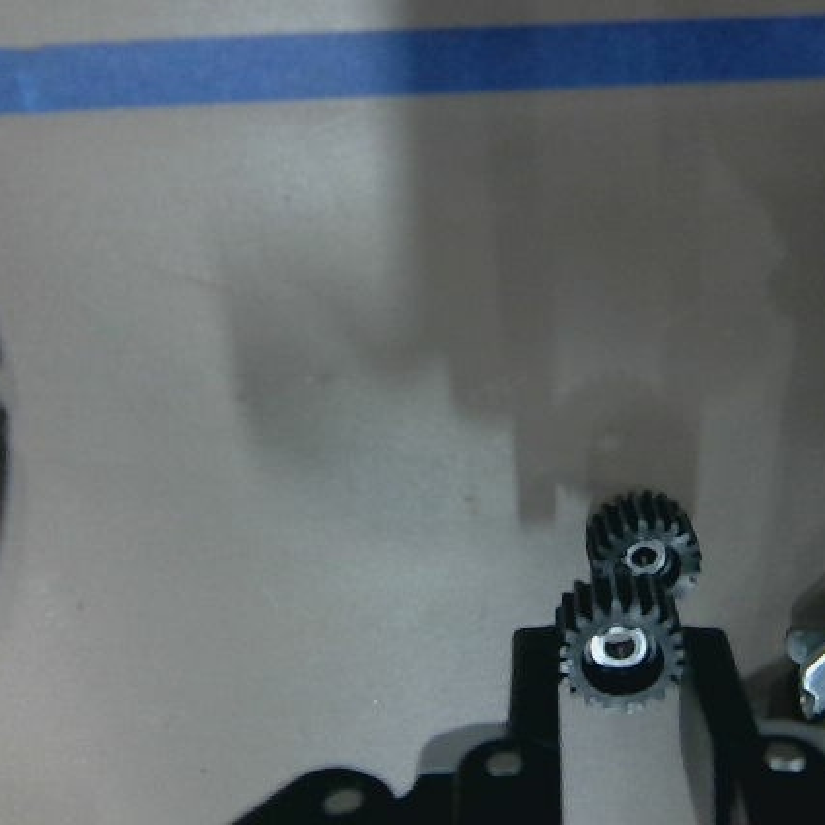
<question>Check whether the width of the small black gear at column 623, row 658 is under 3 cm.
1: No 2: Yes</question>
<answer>2: Yes</answer>
